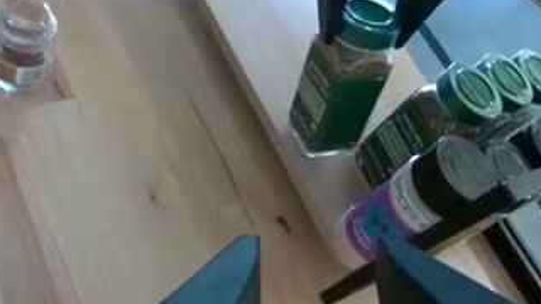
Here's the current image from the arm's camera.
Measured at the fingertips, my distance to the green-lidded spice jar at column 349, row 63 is 9 in.
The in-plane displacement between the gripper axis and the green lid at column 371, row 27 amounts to 2 in to the right and 1 in up.
